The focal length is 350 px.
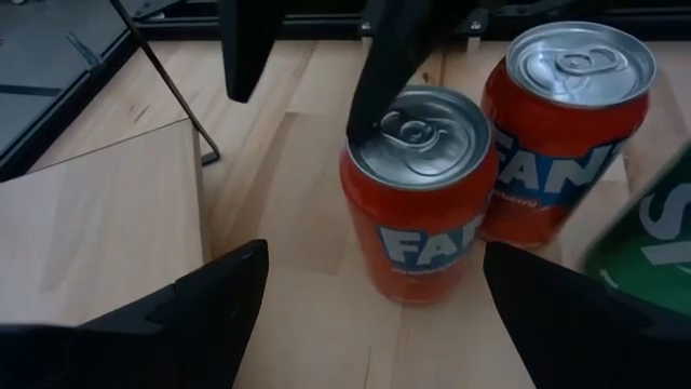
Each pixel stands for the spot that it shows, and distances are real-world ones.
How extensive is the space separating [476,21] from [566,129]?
24.5 centimetres

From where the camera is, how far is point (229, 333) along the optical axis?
80mm

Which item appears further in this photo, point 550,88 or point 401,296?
point 401,296

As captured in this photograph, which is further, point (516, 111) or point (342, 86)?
point (342, 86)

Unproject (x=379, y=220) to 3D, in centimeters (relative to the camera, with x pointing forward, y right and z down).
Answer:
(13.9, 1.3, 0.9)

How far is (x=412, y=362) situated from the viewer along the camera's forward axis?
0.200 metres

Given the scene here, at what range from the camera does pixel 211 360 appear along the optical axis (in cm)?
7.2

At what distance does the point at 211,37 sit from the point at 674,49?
0.478 metres

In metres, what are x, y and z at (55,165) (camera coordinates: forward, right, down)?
(0.276, -0.233, -0.025)

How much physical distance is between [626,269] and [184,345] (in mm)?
193

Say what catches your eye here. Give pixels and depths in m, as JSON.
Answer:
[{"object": "green can", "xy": [648, 226], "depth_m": 0.147}, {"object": "desk", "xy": [292, 162], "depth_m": 0.301}]

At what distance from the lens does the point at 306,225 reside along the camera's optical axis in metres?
0.264

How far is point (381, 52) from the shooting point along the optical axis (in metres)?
0.127

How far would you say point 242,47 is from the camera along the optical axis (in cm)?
15.3

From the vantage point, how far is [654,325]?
5.8cm

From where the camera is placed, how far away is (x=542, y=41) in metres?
0.153

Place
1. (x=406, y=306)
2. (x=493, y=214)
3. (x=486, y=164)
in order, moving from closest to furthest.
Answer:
(x=486, y=164)
(x=493, y=214)
(x=406, y=306)

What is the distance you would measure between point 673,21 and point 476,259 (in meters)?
0.286
